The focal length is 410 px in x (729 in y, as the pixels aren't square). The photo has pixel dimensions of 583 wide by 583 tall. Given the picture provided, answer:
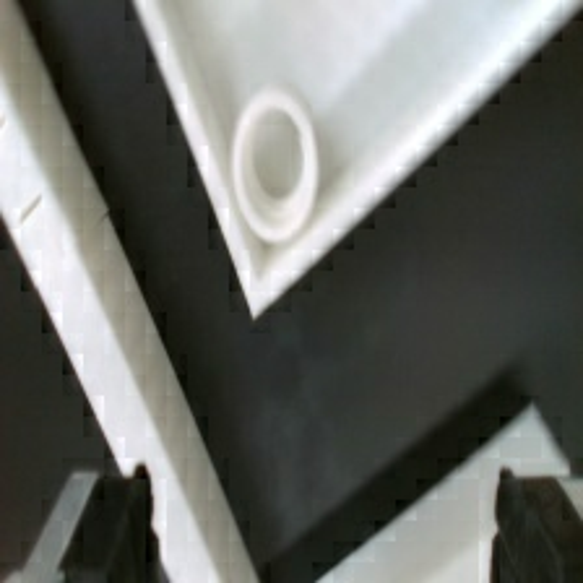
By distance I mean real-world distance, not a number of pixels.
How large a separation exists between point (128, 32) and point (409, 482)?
17.9 centimetres

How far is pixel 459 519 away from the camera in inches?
7.73

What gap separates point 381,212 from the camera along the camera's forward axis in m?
0.187

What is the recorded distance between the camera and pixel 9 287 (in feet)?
0.638

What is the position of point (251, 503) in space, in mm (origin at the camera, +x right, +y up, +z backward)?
(-24, -64, -217)

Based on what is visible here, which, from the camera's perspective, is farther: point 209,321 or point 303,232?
point 209,321

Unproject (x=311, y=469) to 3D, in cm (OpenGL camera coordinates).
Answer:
(0.8, -5.3, -21.3)

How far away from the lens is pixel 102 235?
182 millimetres

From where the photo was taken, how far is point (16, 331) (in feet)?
0.652

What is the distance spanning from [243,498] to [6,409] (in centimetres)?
12.2

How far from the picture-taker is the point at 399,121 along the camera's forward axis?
0.575 feet

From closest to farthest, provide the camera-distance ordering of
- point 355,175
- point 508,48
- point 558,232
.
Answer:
point 508,48 → point 355,175 → point 558,232

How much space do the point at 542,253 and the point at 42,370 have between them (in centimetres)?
24.0

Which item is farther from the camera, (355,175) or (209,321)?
(209,321)

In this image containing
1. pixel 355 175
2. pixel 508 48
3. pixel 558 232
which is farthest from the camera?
pixel 558 232

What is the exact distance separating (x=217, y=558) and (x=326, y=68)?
0.136 metres

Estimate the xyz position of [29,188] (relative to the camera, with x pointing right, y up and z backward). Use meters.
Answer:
(-0.103, 0.021, -0.160)

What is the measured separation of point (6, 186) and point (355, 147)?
14.0 centimetres

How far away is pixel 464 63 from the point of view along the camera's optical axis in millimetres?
162

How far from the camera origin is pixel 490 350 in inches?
7.84

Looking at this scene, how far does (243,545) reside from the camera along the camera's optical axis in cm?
22.2

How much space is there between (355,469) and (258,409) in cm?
5.3
